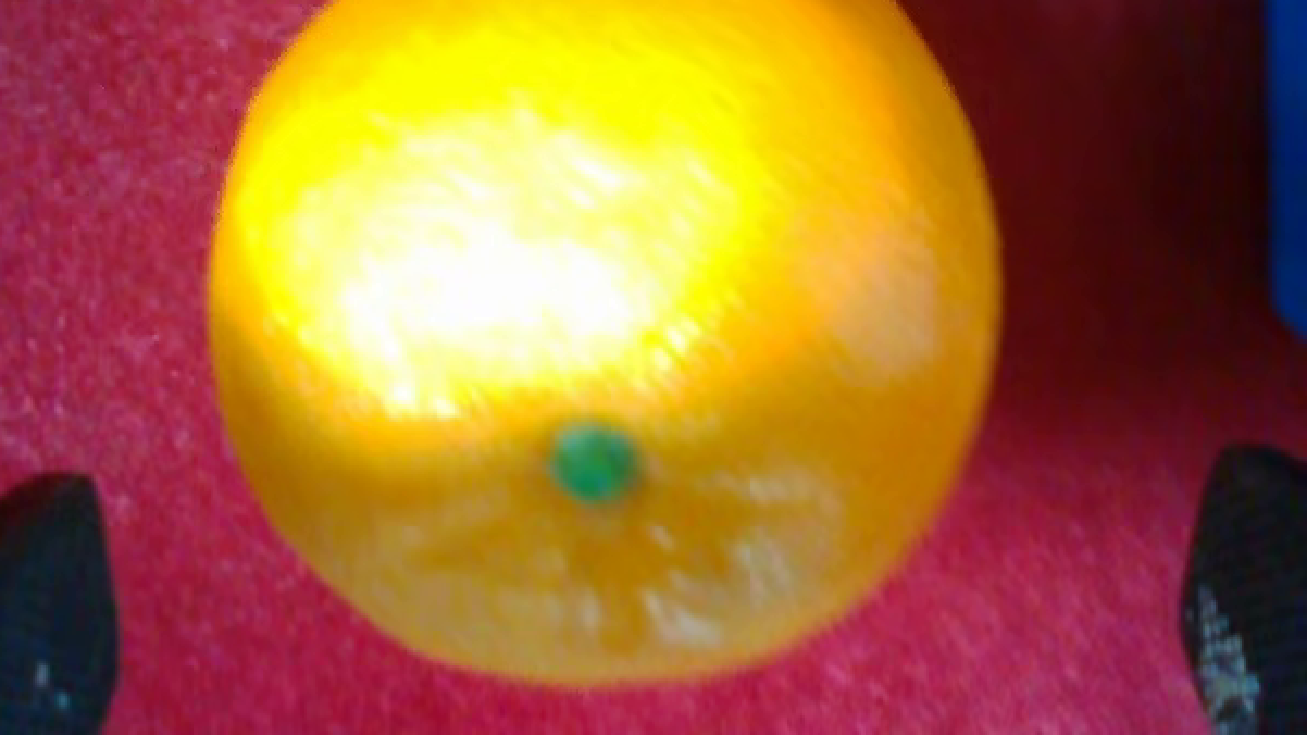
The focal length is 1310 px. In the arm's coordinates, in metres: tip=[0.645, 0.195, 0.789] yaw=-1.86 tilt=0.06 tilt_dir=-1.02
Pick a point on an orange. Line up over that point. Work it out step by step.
Orange: at (603, 262)
Where the gripper would land: (660, 543)
Offset right in the picture ≈ -0.005 m
Offset up in the picture ≈ 0.035 m
Picture right, in the arm's axes = (cos(yaw), sin(yaw)) = (cos(-1.86), sin(-1.86)) = (-0.285, -0.958)
Picture up, in the arm's axes = (-sin(yaw), cos(yaw)) = (0.958, -0.285)
Move = offset right * picture right + offset up * picture up = -0.005 * (-0.285, -0.958) + 0.035 * (0.958, -0.285) = (0.035, -0.005) m
Goal = tip + move = (0.645, 0.195) + (0.035, -0.005) = (0.680, 0.190) m
Distance to move = sqrt(0.035^2 + (-0.005)^2) = 0.035 m
Lined up to begin with (within 0.02 m)? 0.035 >= 0.02, so no
